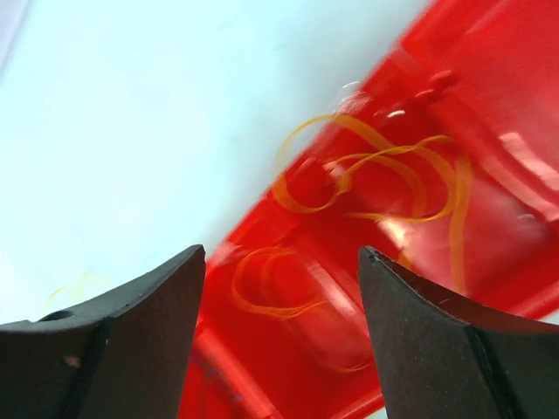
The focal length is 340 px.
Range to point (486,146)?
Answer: Roughly 23.0 cm from the viewpoint.
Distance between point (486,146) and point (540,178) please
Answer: About 3.9 cm, straight-line.
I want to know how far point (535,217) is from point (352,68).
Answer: The distance is about 17.2 cm.
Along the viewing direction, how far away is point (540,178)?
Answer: Point (540,178) sits about 22.1 cm away.
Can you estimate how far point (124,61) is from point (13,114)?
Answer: Around 25.7 cm, point to point.
